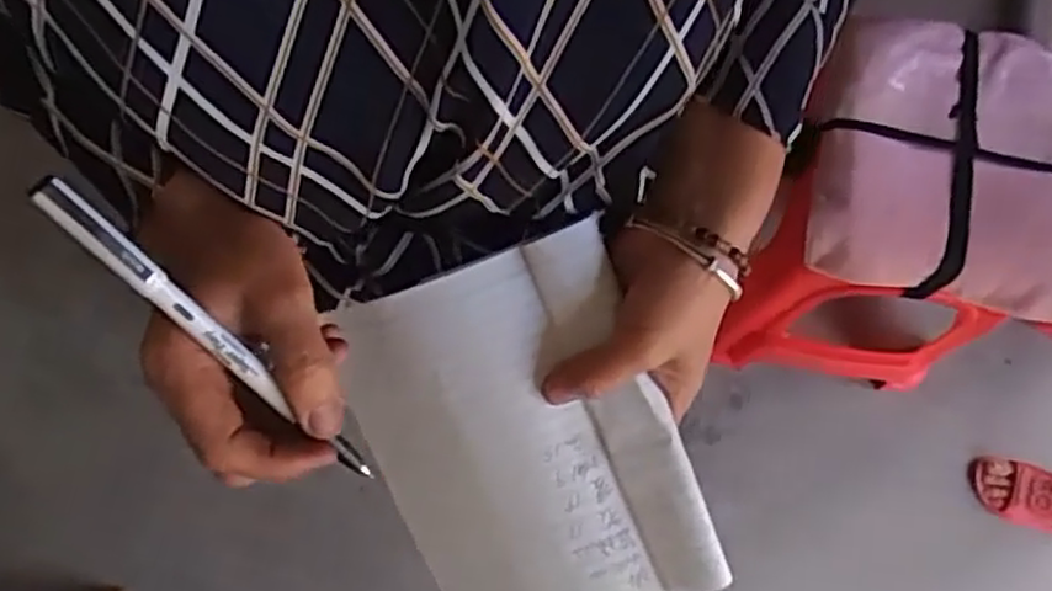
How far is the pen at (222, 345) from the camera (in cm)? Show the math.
Edge pixels: (40, 182), (373, 474)
True size parallel to the image plane ≈ 16.5 cm
Size in pixels = √((373 − 40)² + (474 − 182)²) = 443 px
Focal length ≈ 890 px
Distance = focal length × true size ÷ size in pixels = 890 × 16.5 ÷ 443 = 33.1 cm
